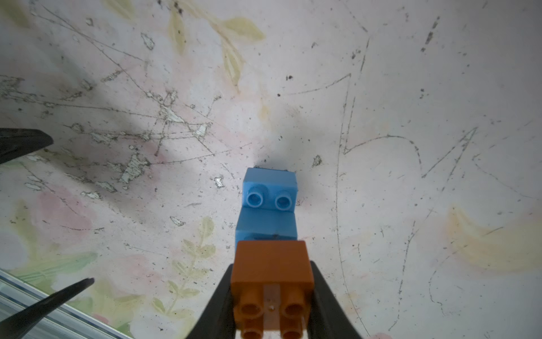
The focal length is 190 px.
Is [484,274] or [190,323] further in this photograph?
[190,323]

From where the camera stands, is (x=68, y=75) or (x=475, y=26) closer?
(x=475, y=26)

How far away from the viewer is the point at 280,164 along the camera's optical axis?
0.541 feet

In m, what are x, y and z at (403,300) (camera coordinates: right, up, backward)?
(0.154, -0.143, -0.216)

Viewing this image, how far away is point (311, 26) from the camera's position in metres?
0.129

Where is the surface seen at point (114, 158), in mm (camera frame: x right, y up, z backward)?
(-137, 6, -169)

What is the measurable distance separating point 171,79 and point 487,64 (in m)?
0.227

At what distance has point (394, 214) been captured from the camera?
177mm

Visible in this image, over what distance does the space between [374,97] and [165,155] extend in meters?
0.176

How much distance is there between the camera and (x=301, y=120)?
0.495 ft

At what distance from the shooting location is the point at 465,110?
0.143 metres

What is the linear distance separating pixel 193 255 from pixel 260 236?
0.145 metres

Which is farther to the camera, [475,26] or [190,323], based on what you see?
[190,323]

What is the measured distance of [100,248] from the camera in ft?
0.681

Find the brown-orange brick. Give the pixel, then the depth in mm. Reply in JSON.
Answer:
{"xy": [271, 265], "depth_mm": 77}

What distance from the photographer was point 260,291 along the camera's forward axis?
0.071 metres

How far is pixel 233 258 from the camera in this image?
0.671 feet

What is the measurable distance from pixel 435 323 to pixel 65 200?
0.428 meters
